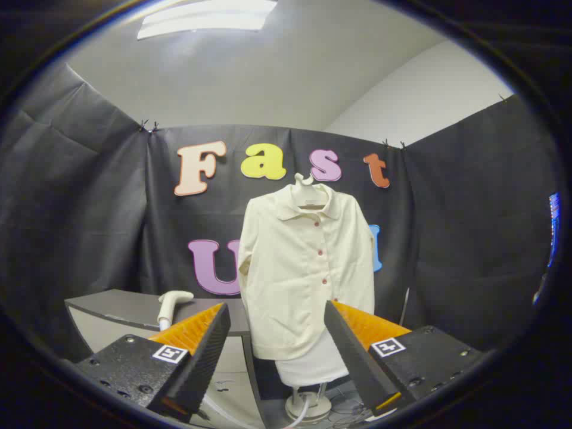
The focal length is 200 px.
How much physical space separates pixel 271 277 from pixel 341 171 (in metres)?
0.920

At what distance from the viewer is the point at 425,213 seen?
45.84 inches

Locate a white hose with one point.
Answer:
(226,411)

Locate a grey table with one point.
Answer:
(121, 310)

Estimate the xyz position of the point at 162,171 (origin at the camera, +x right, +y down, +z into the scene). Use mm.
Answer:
(-675, -281, 899)

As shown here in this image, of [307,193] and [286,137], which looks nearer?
[307,193]

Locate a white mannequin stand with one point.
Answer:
(309, 372)

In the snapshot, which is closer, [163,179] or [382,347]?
[382,347]

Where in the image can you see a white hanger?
(303, 185)

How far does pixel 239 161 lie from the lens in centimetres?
103.7

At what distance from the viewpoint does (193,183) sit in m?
0.933

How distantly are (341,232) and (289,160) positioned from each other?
63.8 centimetres

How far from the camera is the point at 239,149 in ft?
3.476

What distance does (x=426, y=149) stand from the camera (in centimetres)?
112.8

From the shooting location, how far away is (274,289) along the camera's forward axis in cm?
55.9

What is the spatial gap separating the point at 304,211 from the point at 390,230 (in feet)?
2.797

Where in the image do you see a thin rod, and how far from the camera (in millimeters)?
(405, 305), 1118 millimeters

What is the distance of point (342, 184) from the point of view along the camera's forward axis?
1.170m

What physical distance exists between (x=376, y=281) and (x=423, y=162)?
41.80 inches

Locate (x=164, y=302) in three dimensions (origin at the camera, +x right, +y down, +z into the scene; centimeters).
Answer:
(-32.1, 26.4, 39.4)

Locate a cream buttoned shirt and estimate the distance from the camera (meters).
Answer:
(305, 268), 0.605 meters

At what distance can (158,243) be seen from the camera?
79.3 cm
